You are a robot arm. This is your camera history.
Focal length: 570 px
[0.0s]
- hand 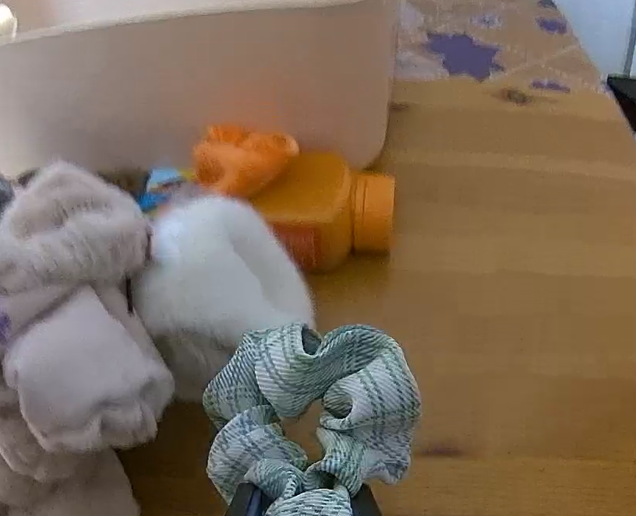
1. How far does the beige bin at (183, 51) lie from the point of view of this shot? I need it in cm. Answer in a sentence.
The range from the camera to the beige bin at (183, 51) is 24.4cm.
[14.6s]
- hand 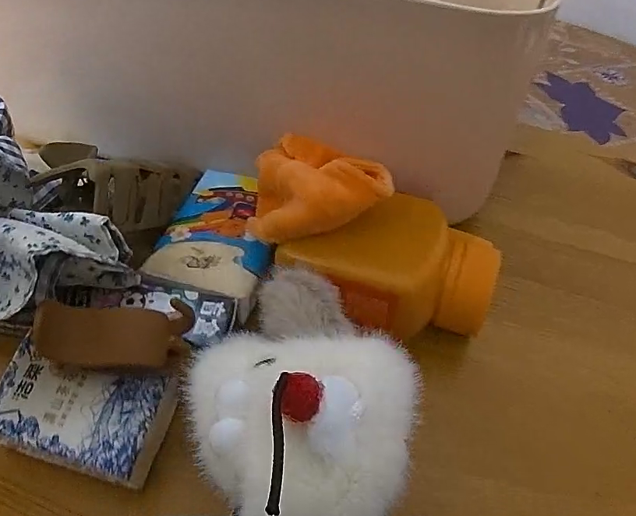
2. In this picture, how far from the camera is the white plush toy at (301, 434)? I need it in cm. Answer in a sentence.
The camera sees the white plush toy at (301, 434) at a depth of 9.9cm.
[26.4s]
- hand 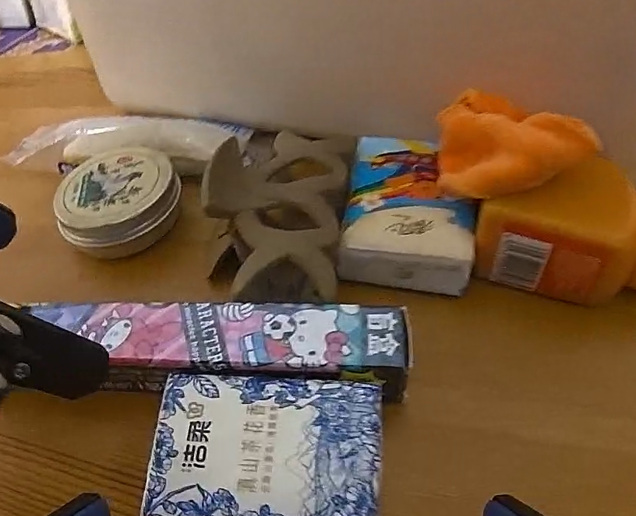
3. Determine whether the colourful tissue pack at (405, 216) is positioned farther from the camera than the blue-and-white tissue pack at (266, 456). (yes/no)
yes
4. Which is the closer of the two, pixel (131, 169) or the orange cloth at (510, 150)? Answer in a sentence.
In the depth comparison of pixel (131, 169) and the orange cloth at (510, 150), the closer one is the orange cloth at (510, 150).
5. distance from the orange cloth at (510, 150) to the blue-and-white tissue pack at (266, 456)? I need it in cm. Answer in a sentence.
Going straight from the orange cloth at (510, 150) to the blue-and-white tissue pack at (266, 456) covers 12.1cm.
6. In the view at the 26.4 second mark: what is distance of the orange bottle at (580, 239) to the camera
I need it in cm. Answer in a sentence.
From the lens, the orange bottle at (580, 239) is about 17.8cm away.
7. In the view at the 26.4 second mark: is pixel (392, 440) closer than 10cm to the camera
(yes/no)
no
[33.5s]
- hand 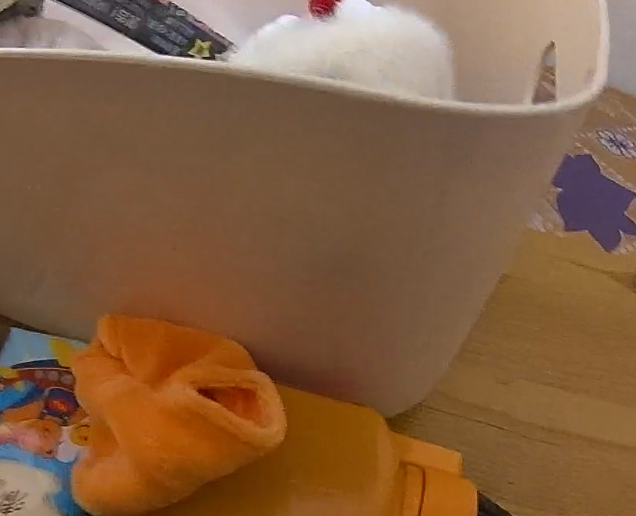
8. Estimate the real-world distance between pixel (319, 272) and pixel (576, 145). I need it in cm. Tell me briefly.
As the crow flies, pixel (319, 272) to pixel (576, 145) is 24.7cm.
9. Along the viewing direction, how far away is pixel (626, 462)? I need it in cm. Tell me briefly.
The camera sees pixel (626, 462) at a depth of 16.7cm.
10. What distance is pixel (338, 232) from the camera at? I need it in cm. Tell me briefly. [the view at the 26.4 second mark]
The scene depth at pixel (338, 232) is 19.5cm.
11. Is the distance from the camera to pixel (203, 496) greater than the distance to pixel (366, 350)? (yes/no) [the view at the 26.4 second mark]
no
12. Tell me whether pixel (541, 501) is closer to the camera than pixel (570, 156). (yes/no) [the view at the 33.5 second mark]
yes
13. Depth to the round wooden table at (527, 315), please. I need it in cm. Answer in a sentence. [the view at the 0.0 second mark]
The round wooden table at (527, 315) lies at roughly 25.9cm from the camera.
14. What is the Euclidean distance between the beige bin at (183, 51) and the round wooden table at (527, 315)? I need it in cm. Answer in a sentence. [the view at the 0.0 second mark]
Measured point to point, the beige bin at (183, 51) and the round wooden table at (527, 315) are 19.7cm apart.
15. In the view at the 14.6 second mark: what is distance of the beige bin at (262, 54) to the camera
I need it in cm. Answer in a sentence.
The z-distance from the camera to the beige bin at (262, 54) is 19.9cm.
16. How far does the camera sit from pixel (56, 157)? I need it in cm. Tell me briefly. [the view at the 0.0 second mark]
In camera coordinates, pixel (56, 157) has a depth of 30.7cm.
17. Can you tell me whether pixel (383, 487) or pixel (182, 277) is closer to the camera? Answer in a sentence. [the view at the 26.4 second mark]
Of pixel (383, 487) and pixel (182, 277), the camera is closer to pixel (383, 487).
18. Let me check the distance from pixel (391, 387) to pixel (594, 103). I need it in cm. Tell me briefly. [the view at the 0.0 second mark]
Straight-line distance, pixel (391, 387) to pixel (594, 103): 35.0cm.
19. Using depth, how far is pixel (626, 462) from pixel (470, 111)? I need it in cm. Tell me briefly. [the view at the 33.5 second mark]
The straight-line distance between pixel (626, 462) and pixel (470, 111) is 15.0cm.
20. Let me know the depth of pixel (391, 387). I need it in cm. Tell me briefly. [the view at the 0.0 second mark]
Pixel (391, 387) is at a depth of 11.4cm.
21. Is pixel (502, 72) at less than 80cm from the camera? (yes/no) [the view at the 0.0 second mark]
yes
